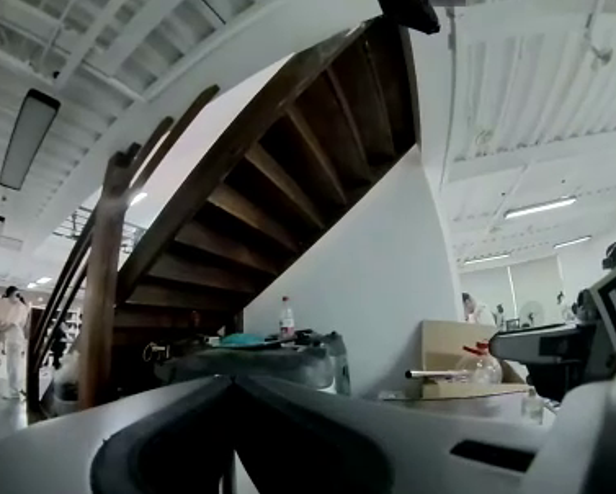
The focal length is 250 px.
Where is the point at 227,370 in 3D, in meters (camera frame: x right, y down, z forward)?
(-0.244, 0.410, 0.724)

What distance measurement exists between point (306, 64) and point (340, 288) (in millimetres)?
1535

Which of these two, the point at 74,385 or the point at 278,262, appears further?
the point at 278,262

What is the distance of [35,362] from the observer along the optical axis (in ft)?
4.60

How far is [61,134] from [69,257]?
1.01 metres

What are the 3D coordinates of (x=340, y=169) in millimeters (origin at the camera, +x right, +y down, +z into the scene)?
(249, -559, 1804)

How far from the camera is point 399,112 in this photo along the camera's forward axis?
170.5 centimetres

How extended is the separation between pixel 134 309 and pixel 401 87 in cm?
232.3

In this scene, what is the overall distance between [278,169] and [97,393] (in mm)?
1622

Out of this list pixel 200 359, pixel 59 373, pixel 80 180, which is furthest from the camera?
pixel 80 180

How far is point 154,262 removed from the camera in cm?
107.8

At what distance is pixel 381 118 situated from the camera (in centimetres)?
155.4

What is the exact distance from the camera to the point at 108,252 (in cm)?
111.2

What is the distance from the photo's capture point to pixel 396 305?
1862 mm

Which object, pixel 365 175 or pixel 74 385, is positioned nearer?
pixel 74 385

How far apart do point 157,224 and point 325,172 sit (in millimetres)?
1053

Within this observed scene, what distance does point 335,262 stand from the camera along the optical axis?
2.04 m

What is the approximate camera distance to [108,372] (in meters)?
0.97

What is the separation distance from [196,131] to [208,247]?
662 mm

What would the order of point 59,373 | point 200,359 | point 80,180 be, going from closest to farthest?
point 200,359 < point 59,373 < point 80,180

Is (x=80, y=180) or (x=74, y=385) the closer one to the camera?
(x=74, y=385)

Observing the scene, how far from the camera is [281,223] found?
1.81 meters

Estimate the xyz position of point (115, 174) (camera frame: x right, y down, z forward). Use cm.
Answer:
(-121.1, -49.9, 123.3)
